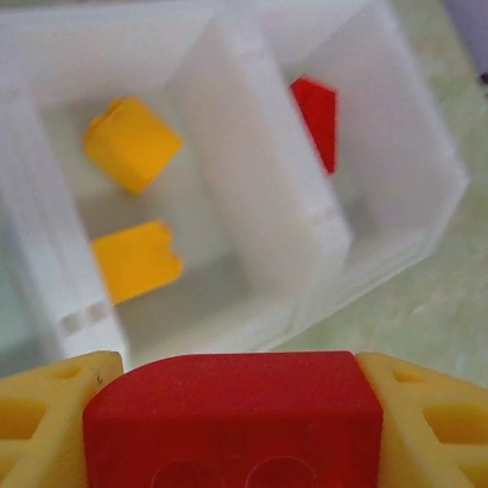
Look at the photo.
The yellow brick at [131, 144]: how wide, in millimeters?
I'd estimate 41 mm.
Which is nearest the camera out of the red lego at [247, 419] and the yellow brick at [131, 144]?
The red lego is the nearer one.
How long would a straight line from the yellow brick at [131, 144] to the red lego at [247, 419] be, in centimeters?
I get 19 cm.
